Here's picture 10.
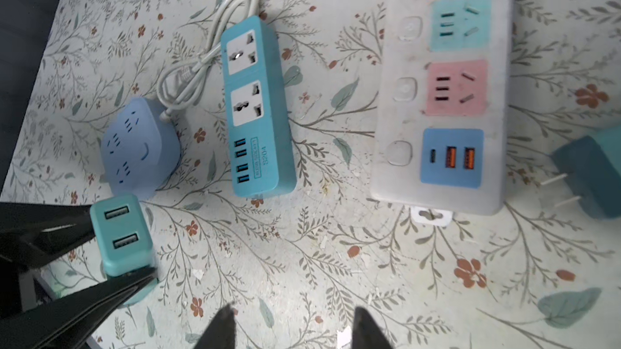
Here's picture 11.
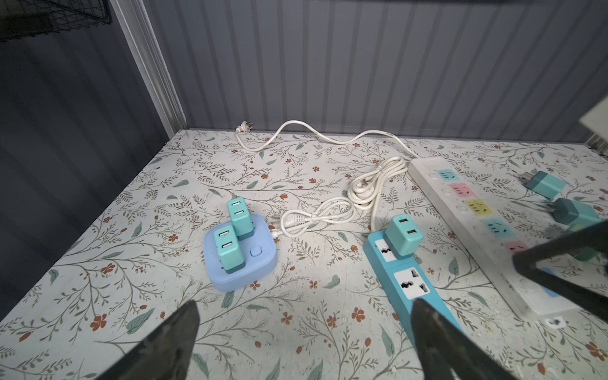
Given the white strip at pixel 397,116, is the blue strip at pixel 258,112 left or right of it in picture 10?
left
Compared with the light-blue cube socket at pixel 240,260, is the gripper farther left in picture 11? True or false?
false
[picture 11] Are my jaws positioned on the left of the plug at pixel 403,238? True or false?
true
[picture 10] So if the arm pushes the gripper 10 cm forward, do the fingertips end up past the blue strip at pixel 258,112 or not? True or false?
false
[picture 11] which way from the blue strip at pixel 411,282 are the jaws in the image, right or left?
left
